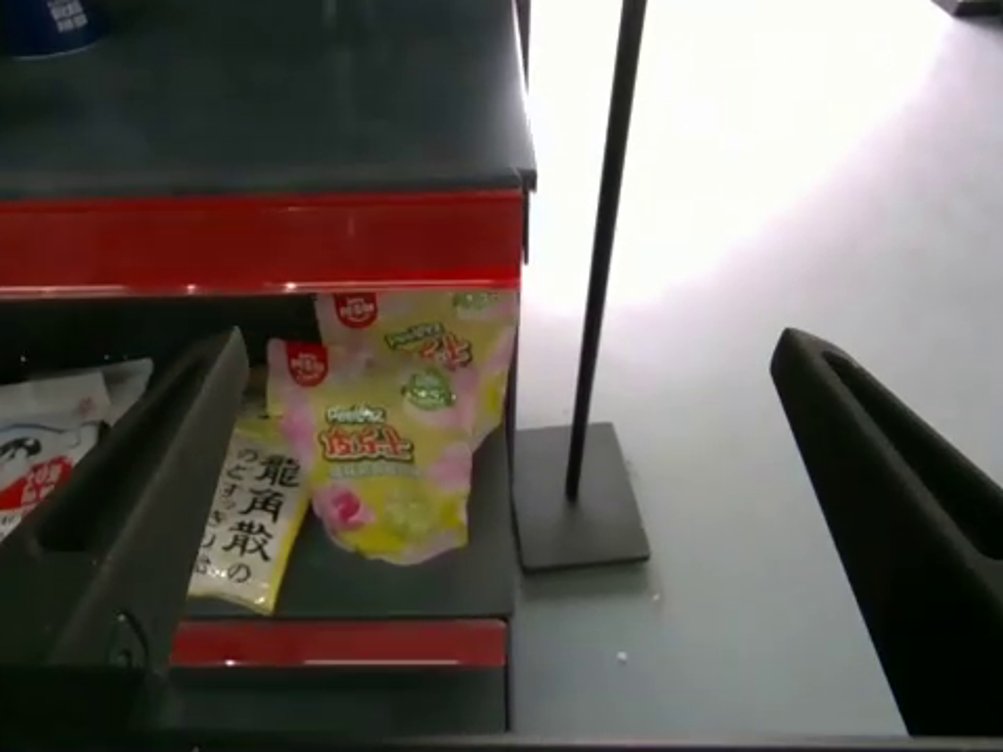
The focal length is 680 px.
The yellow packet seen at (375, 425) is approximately 14.3 cm in width.
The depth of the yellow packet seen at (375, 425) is 52.6 cm.
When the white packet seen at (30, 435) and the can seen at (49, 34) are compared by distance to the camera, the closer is the can.
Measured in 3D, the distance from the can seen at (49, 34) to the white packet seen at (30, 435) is 41.8 cm.
